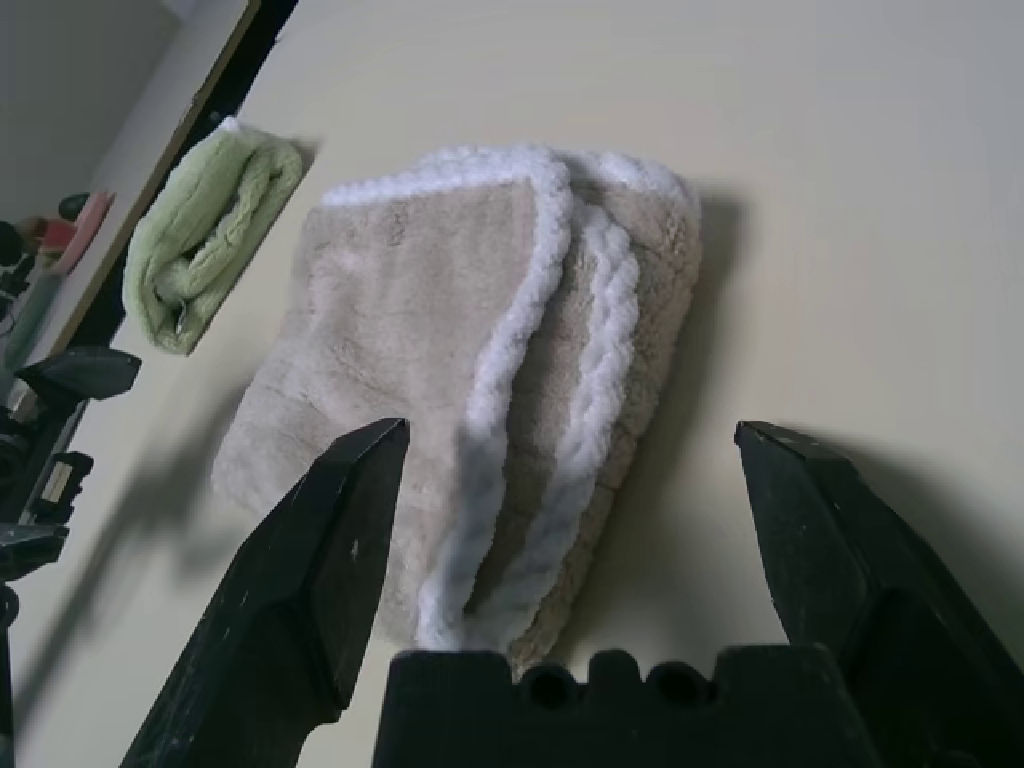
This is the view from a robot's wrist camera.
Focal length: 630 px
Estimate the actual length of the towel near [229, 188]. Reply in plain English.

The length of the towel near [229, 188] is about 15.7cm.

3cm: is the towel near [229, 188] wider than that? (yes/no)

Yes.

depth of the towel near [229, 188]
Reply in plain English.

The estimated depth of the towel near [229, 188] from the camera is 42.3cm.

